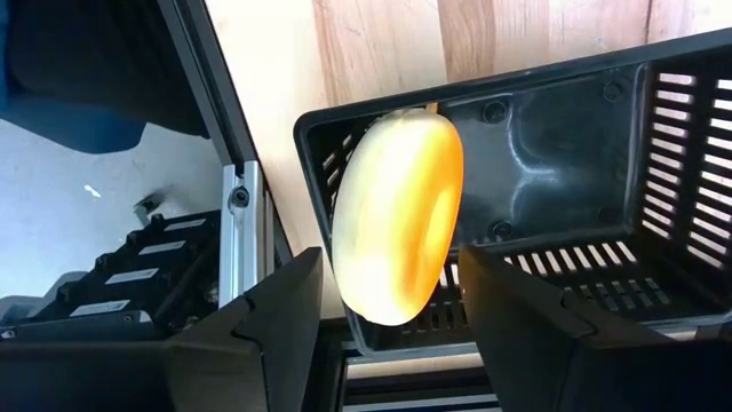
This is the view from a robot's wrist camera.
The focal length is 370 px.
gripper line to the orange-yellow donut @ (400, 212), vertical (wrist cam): 9 millimeters up
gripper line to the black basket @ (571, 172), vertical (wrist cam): 6 millimeters up
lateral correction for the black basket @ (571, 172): right
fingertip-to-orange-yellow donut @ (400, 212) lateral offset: 2 millimeters to the right
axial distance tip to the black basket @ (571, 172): 83 millimeters
